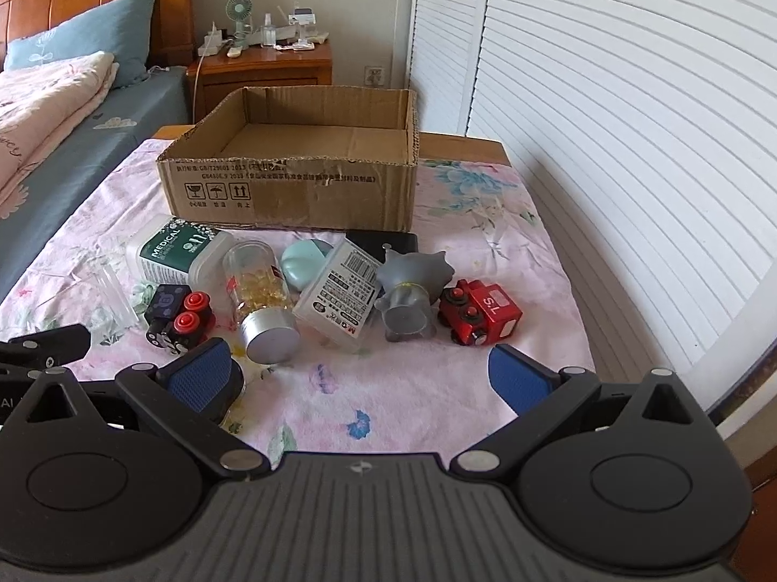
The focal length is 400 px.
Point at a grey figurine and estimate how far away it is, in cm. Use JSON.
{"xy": [415, 279], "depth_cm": 29.4}
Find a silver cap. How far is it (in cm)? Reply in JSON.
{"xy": [271, 337], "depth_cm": 25.5}
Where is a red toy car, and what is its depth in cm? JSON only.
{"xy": [480, 313], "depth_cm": 28.4}
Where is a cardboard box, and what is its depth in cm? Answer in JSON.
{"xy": [327, 162], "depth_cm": 34.0}
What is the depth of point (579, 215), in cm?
51.5
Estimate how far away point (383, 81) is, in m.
1.589
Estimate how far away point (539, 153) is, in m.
0.611
